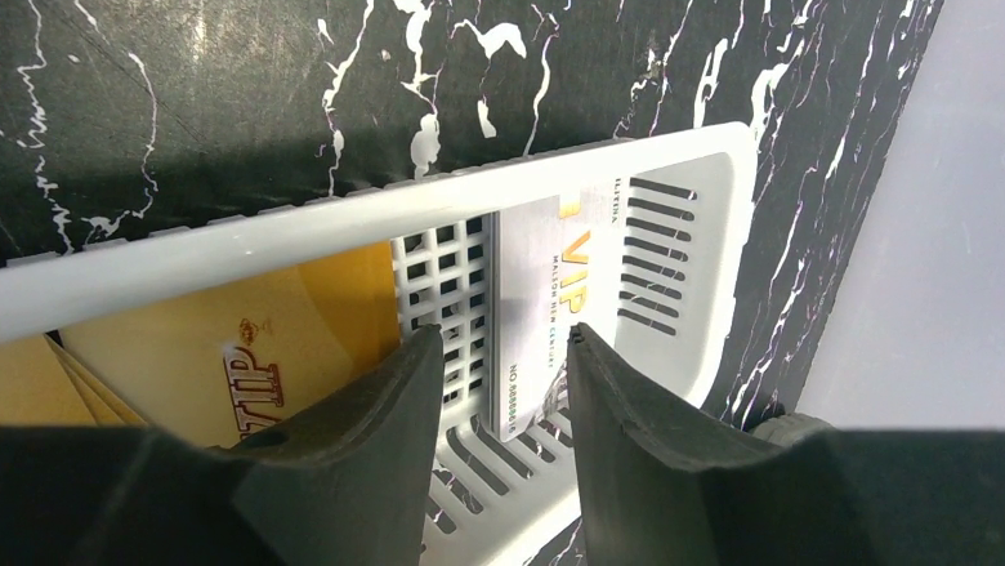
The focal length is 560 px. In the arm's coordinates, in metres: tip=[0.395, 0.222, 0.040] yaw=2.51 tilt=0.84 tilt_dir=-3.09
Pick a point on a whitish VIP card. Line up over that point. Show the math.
Whitish VIP card: at (555, 234)
Going straight down, the gripper lands at: (487, 325)
Gap right in the image ≈ 0.025 m
Gap up in the image ≈ 0.021 m
Image right, in the arm's axes = (cos(yaw), sin(yaw)) = (cos(2.51), sin(2.51)) = (-0.807, 0.590)
Image up, in the arm's axes = (-sin(yaw), cos(yaw)) = (-0.590, -0.807)
Move = gap right × image right + gap up × image up = 0.025 × (-0.807, 0.590) + 0.021 × (-0.590, -0.807) = (-0.033, -0.002) m
Goal = tip + move = (0.395, 0.222) + (-0.033, -0.002) = (0.362, 0.220) m
Distance to move = √((-0.033)² + (-0.002)²) = 0.033 m
Lined up before moving (within 0.02 m)? 0.033 ≥ 0.02, so no
